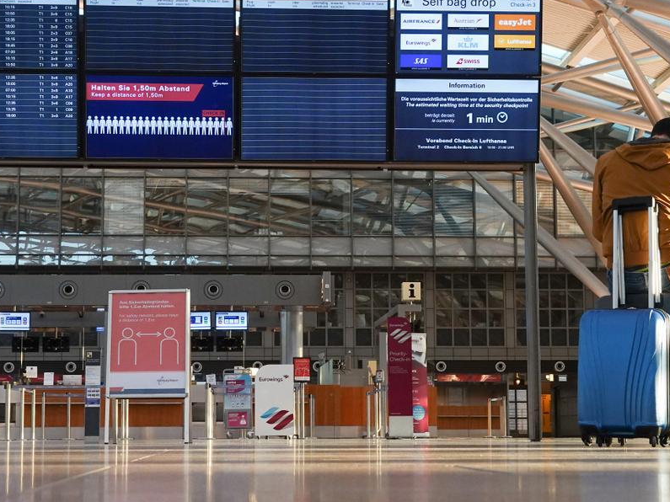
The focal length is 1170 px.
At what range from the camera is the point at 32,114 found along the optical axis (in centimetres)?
1487

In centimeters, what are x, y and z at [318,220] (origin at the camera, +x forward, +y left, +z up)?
(4468, 61, 118)

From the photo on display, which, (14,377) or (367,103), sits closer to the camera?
(367,103)

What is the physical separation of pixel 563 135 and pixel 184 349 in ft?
61.4

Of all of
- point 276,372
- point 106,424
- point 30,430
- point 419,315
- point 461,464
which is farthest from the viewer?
point 419,315

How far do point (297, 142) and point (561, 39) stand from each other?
18.2 metres

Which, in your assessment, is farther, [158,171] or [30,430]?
[158,171]

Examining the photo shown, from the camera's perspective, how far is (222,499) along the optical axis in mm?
2987

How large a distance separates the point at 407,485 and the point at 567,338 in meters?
42.8

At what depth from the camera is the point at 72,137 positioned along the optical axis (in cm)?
1489

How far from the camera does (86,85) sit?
14.9 meters

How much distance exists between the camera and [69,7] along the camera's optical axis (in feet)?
49.5

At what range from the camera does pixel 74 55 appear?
49.1ft

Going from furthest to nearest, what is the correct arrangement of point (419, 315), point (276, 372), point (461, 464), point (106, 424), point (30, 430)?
point (419, 315) → point (30, 430) → point (276, 372) → point (106, 424) → point (461, 464)

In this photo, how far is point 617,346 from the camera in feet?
19.5

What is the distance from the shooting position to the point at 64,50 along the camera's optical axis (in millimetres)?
15008

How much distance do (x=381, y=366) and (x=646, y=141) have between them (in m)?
18.4

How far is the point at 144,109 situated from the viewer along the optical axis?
1490 cm

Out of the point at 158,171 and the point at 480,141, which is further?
the point at 158,171

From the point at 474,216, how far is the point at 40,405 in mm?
20086

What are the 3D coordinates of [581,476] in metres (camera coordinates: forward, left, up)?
(4.10, -0.86, -0.79)

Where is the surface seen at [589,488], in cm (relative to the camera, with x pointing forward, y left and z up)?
(334, -73, -68)

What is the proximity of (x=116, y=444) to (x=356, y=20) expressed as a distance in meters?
6.16
